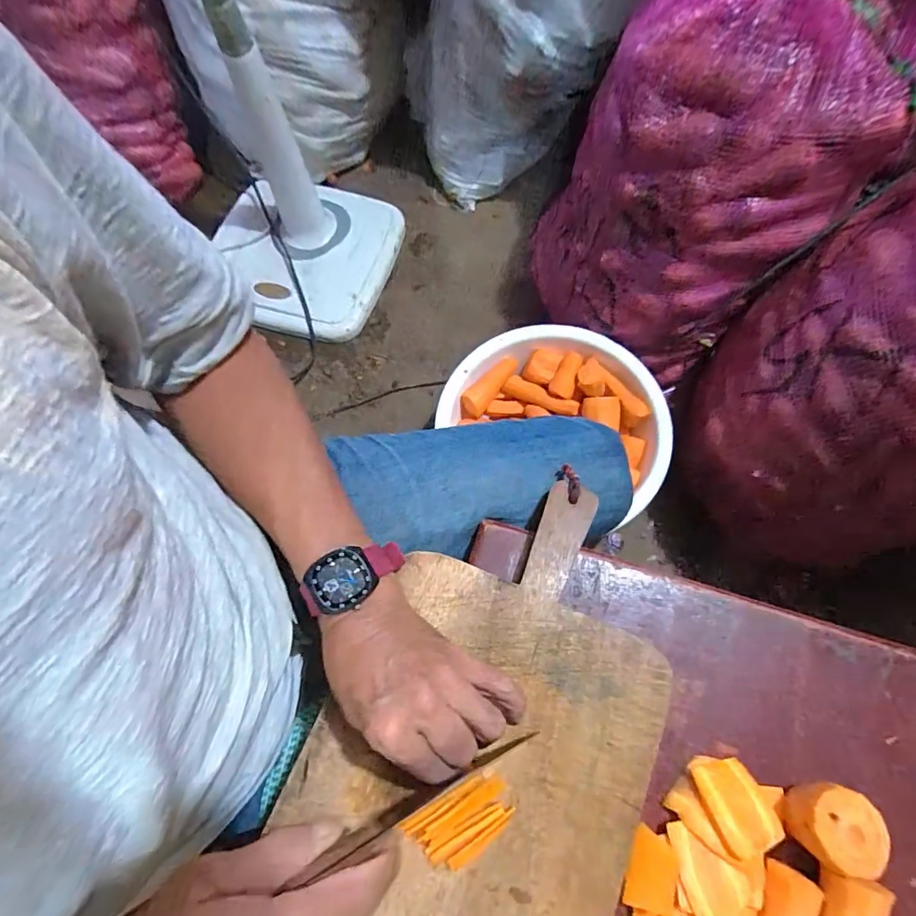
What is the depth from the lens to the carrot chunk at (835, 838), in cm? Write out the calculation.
Edges: (786, 832), (889, 832)
Physical size across the line of sight ≈ 7.1 cm
Size in pixels = 889 - 786 = 103 px
Focal length ≈ 470 px
Distance from the camera = focal length * physical size / size in pixels = 470 * 7.1 / 103 = 32.4 cm
